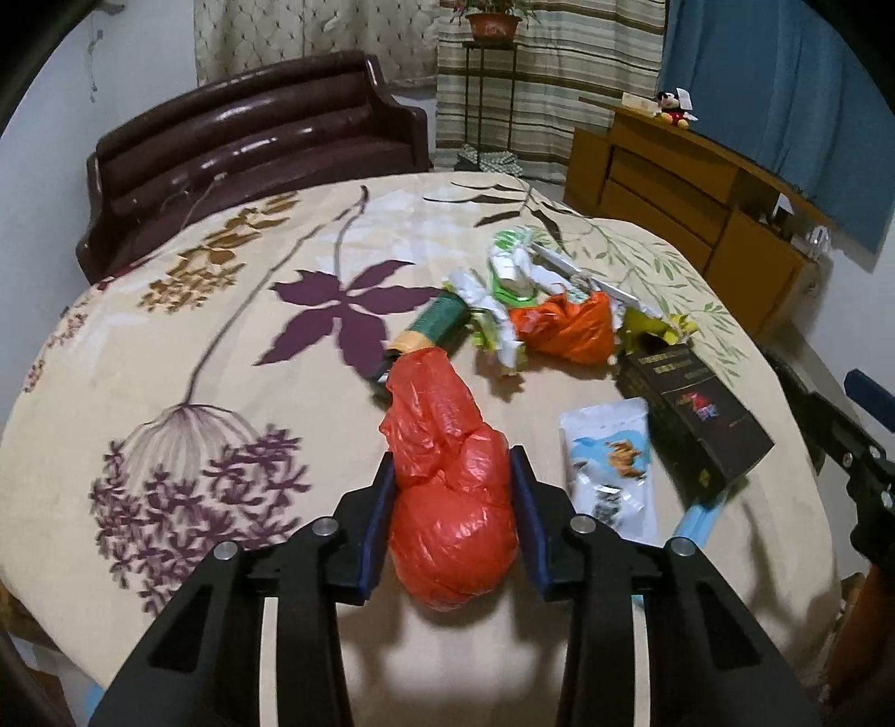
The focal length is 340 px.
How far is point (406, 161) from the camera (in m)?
1.544
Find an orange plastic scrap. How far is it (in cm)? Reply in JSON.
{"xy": [576, 331], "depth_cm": 17.2}
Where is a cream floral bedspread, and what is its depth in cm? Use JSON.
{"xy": [197, 405], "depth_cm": 16.2}
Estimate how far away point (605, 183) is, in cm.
139.6
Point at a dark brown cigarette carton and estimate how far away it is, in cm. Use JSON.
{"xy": [706, 435], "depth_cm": 12.3}
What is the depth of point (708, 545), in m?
0.116
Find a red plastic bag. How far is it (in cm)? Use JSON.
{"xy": [452, 541], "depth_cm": 8.6}
